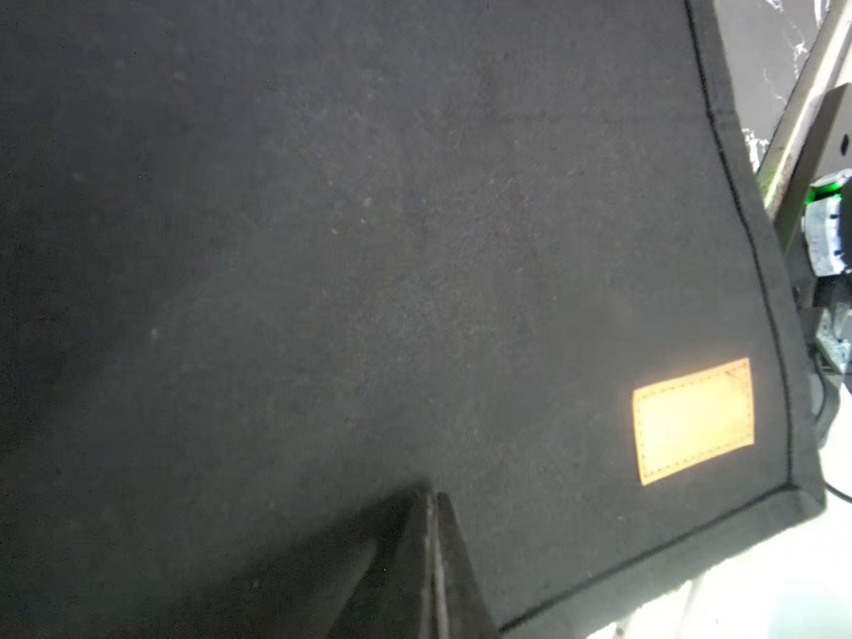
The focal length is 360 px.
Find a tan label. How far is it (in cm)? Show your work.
Pixel: (695, 411)
Edge pixels: (682, 377), (706, 459)
Size in pixels = sqrt((706 - 682)**2 + (459 - 377)**2) = 85 px
Real size ~ 3.0 cm
Distance from the camera = focal length * real size / size in pixels = 360 * 3.0 / 85 = 12.7 cm
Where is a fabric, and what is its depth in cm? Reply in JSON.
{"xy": [333, 247], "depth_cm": 8.6}
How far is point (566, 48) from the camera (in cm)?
11.0
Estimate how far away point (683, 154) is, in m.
0.126
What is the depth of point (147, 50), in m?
0.074
